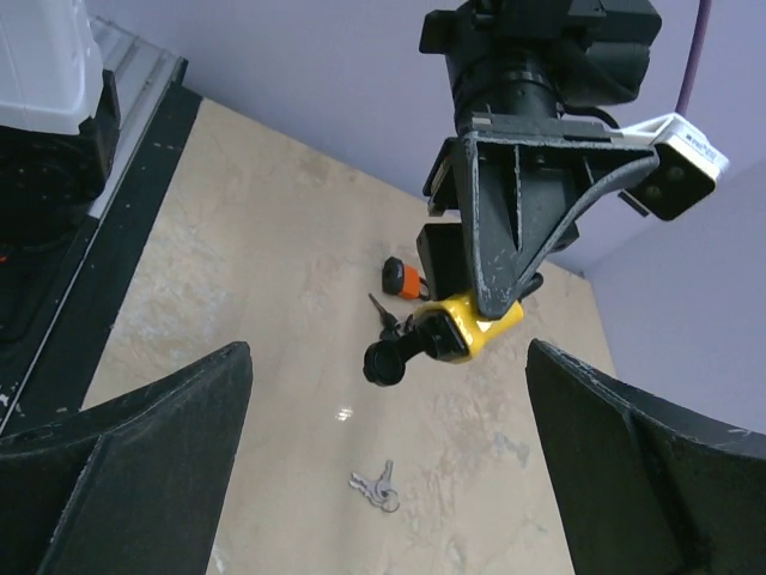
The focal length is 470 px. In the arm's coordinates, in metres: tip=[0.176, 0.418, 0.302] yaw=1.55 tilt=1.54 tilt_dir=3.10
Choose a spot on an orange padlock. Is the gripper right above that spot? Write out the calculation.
Orange padlock: at (409, 282)
Where the gripper would land: (181, 519)
Offset right in the picture: about 0.187 m
Offset up in the picture: about 0.281 m
Picture right, in the arm's axes = (cos(yaw), sin(yaw)) = (cos(1.55), sin(1.55)) = (0.021, 1.000)
Picture up, in the arm's axes = (-sin(yaw), cos(yaw)) = (-1.000, 0.021)
Move = offset right * picture right + offset up * picture up = 0.187 * (0.021, 1.000) + 0.281 * (-1.000, 0.021) = (-0.277, 0.193) m
Goal = tip + move = (0.176, 0.418) + (-0.277, 0.193) = (-0.101, 0.611) m
Length of the move = sqrt((-0.277)^2 + 0.193^2) = 0.338 m
Lined up (within 0.02 m)? 0.338 >= 0.02, so no
